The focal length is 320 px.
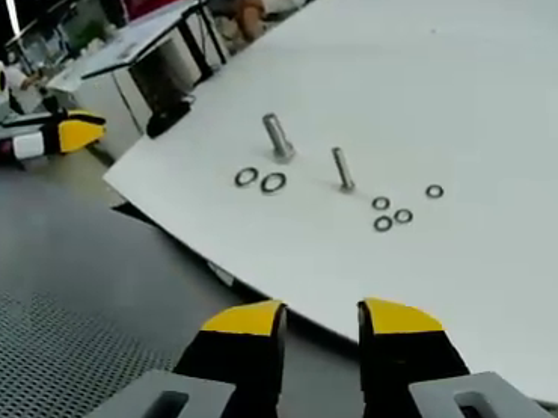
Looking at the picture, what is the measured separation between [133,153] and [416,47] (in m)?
0.62

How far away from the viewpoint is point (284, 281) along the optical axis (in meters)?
0.32

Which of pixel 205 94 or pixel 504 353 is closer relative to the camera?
pixel 504 353

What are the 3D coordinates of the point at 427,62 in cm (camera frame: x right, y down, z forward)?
(25.7, -24.9, 46.9)

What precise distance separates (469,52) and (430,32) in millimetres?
127

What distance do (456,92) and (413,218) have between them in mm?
234

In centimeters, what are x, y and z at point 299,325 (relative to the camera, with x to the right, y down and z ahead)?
(1.8, 11.1, 29.0)

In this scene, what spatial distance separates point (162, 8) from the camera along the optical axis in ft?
2.36

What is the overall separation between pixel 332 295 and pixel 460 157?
21.5cm

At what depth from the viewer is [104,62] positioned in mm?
679

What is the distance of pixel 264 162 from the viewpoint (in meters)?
0.45

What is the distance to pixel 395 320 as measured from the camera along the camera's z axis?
0.305ft

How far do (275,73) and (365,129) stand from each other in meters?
0.30

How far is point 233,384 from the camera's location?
69 mm

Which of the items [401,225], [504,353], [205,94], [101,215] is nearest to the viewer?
[504,353]

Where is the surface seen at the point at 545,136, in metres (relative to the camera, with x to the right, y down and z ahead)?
(0.329, -0.078, 0.288)

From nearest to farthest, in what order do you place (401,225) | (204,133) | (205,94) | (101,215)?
(401,225)
(101,215)
(204,133)
(205,94)

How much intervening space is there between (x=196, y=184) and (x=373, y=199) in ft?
0.86

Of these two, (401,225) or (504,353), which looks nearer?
(504,353)

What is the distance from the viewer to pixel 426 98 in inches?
16.19

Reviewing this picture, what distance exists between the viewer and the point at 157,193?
49.3 cm

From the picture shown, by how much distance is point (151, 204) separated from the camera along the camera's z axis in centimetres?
48.0

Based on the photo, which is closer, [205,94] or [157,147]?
[157,147]
